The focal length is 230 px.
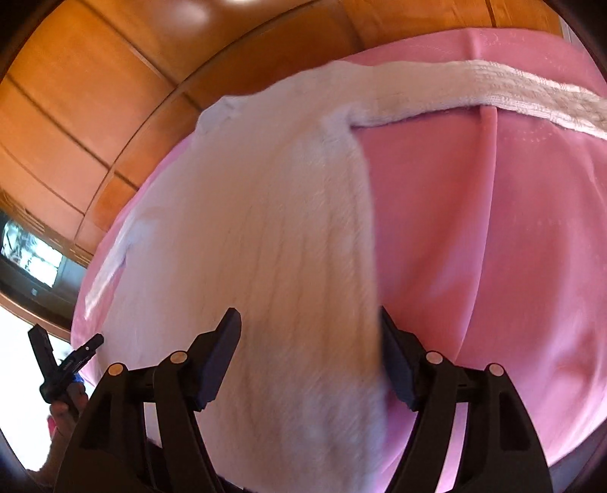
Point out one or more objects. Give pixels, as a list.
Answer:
- dark screen [30, 258]

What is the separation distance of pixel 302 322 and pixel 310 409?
0.158 ft

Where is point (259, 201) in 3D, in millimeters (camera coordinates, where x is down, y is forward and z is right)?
(-43, 193, -36)

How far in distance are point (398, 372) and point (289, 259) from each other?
94mm

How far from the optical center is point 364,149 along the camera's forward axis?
0.547ft

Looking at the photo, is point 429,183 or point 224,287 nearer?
point 429,183

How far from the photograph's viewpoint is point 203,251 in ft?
0.676

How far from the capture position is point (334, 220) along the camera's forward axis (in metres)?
0.145

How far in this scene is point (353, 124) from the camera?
186mm

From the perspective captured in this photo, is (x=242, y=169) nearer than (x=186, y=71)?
Yes

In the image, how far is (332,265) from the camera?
0.431 ft

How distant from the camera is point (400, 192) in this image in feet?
0.438

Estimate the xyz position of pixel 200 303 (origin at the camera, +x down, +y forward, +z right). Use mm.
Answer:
(42, 176, -83)

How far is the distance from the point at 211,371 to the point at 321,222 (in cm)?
10.8

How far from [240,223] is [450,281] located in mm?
162

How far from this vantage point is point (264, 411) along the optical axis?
0.109 m

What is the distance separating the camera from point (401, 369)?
0.246 feet

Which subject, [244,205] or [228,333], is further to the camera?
[244,205]
